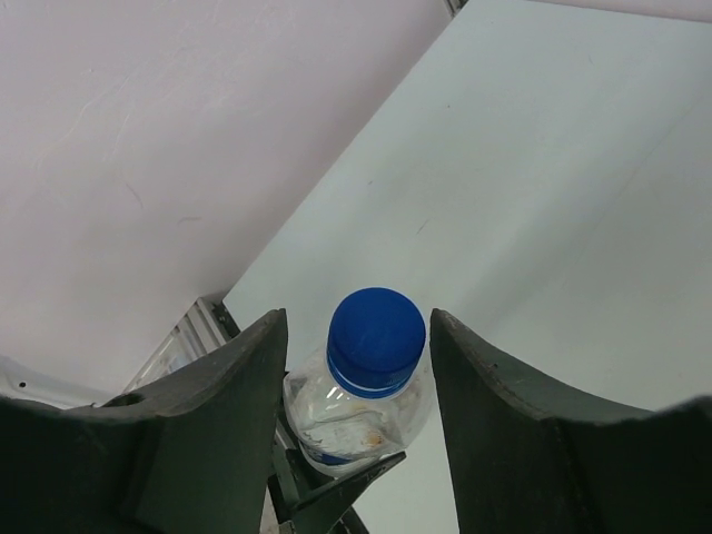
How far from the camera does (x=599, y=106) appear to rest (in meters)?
0.537

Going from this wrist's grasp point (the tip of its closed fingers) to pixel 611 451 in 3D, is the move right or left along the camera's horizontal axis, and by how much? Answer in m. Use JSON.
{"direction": "right", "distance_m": 0.029}

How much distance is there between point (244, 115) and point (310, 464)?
23.23 inches

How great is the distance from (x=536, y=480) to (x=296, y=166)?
31.26 inches

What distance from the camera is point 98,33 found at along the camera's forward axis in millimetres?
544

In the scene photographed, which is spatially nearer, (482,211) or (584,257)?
(584,257)

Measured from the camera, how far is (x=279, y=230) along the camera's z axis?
78.5cm

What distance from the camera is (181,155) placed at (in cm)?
68.0

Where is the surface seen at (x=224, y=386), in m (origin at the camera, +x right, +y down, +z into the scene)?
(-0.027, 0.023, 0.085)

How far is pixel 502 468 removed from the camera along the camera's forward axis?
75 millimetres

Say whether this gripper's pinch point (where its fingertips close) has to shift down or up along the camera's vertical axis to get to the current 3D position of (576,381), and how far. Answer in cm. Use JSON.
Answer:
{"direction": "down", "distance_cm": 9.4}

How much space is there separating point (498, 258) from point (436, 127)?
259 mm

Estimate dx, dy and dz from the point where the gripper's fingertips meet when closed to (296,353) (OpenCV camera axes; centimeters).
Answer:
(-9.4, 10.7, 49.5)

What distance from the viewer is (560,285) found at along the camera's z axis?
477 millimetres

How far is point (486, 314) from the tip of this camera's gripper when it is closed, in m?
0.390

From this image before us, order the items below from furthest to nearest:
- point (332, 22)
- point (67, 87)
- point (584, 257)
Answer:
1. point (332, 22)
2. point (67, 87)
3. point (584, 257)

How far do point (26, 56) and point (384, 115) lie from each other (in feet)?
1.651

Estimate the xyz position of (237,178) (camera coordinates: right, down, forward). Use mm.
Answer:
(-215, -159, 755)

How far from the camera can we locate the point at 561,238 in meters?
0.497

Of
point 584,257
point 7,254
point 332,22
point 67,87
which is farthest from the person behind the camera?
point 332,22

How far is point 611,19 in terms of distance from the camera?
57.9 cm

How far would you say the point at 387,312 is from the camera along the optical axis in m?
0.139

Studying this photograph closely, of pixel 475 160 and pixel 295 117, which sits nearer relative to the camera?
pixel 475 160

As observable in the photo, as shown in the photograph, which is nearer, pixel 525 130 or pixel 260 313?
pixel 525 130

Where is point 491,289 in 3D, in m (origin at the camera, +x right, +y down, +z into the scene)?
(0.155, 0.024, 0.518)

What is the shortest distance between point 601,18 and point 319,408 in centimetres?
66.7

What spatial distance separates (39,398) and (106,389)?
4.09 inches
